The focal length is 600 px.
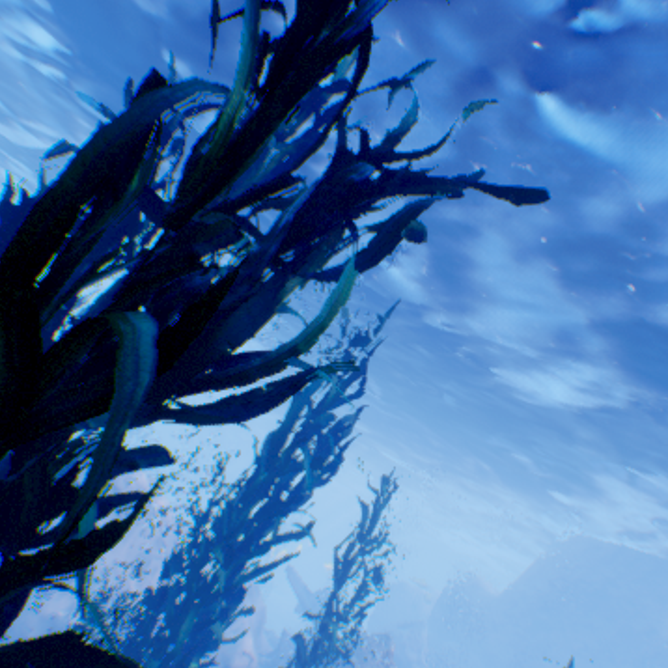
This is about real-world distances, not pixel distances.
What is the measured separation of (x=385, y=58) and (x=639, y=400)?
10214 mm

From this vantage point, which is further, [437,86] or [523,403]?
[523,403]

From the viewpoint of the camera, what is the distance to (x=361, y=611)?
9.15 metres

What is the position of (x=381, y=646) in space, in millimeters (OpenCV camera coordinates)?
(1339, 8455, 15625)

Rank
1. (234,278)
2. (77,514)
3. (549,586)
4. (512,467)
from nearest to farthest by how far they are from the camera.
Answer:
(77,514)
(234,278)
(512,467)
(549,586)

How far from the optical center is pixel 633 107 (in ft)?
24.8

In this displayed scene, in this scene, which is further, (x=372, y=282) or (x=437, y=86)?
(x=372, y=282)

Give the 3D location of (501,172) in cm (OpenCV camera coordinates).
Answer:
(291, -275, 1007)

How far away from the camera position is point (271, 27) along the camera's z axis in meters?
10.4

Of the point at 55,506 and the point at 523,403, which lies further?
the point at 523,403

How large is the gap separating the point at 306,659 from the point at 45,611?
10113 mm

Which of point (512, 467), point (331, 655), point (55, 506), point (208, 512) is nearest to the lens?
point (55, 506)

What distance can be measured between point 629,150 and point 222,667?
56.9ft

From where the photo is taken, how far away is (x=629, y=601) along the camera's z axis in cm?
2599

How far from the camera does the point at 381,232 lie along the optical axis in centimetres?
293

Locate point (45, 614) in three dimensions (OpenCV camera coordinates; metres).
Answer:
(-7.12, 7.15, 16.00)

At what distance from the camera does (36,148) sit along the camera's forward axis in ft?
72.5

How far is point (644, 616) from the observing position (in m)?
25.2

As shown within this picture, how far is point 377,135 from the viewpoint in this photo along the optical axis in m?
11.1

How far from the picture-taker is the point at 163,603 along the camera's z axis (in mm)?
7125

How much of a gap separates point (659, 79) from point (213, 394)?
51.7m

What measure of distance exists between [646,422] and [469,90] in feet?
34.8

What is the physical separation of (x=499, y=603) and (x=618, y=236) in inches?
1043
